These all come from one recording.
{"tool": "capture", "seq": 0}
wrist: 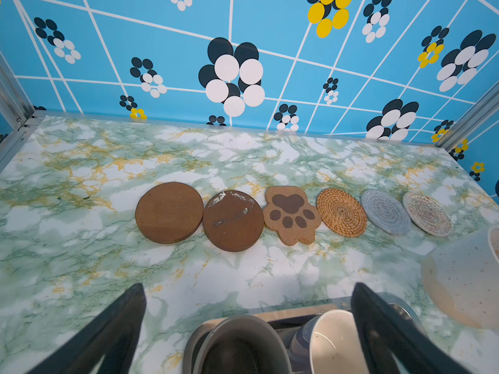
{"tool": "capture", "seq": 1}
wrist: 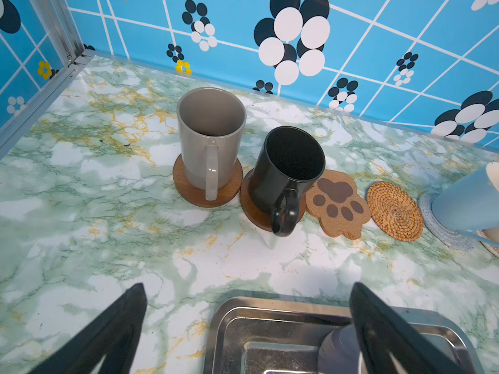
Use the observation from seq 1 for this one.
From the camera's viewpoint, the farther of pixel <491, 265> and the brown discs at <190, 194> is pixel <491, 265>.
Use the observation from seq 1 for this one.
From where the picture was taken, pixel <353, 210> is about 14.3 inches away.
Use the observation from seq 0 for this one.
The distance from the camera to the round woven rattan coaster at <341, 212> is 17.3 inches.
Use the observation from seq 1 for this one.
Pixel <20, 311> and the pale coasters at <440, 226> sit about 23.8 inches from each other.
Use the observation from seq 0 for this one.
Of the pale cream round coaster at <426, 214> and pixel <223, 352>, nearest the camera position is pixel <223, 352>.
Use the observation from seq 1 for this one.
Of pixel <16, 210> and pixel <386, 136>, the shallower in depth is pixel <16, 210>.
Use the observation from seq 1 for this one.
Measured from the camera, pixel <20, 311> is 8.8 inches away.
